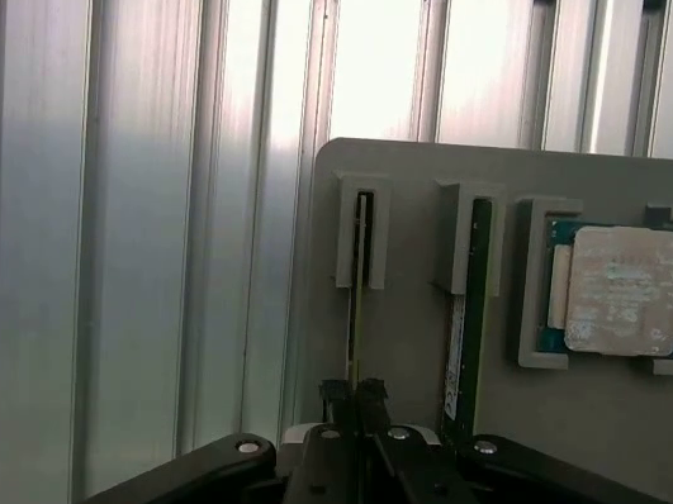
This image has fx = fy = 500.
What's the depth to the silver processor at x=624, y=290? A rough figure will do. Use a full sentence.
In this image, the depth of the silver processor at x=624, y=290 is roughly 17 centimetres.
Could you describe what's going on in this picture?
A black gripper reaches in from the bottom of the view toward a grey plate holding computer parts. The plate has thin upright boards in slots and a square metal-topped chip in a bracket. Behind it is a shiny, ribbed metal surface.
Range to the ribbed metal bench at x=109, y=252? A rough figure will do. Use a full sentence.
The distance from the camera to the ribbed metal bench at x=109, y=252 comes out to 18 centimetres.
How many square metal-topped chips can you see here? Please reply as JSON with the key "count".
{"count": 1}
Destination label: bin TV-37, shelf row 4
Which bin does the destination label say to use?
TV-37
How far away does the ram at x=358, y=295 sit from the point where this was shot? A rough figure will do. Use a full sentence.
The distance from the camera to the ram at x=358, y=295 is 16 centimetres.
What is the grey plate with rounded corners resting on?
The ribbed metal surface
